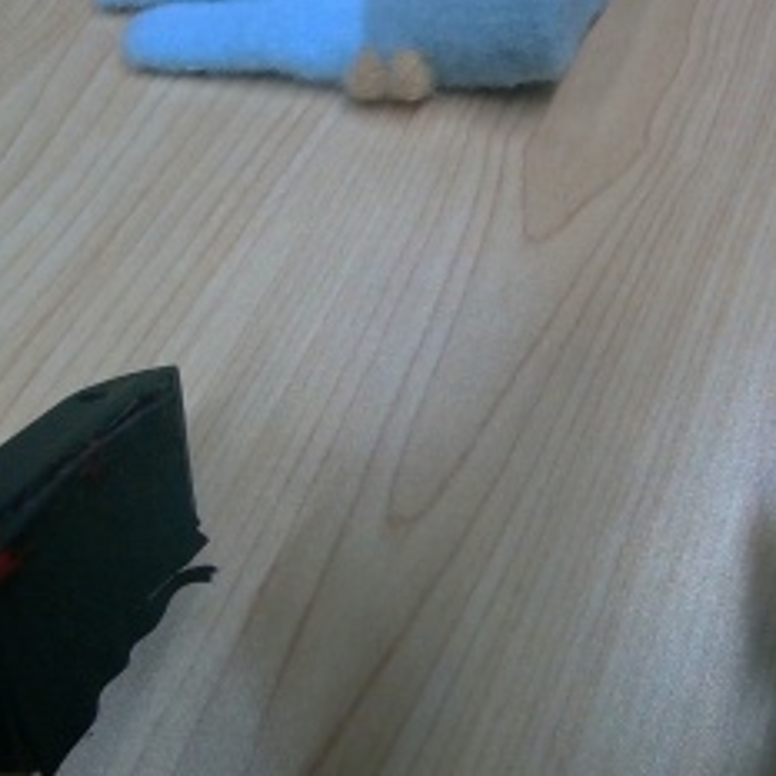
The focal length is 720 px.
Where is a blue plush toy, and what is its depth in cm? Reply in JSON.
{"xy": [388, 34], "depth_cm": 14.7}
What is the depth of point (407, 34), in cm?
14.6
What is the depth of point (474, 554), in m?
0.106
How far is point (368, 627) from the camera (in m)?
0.102
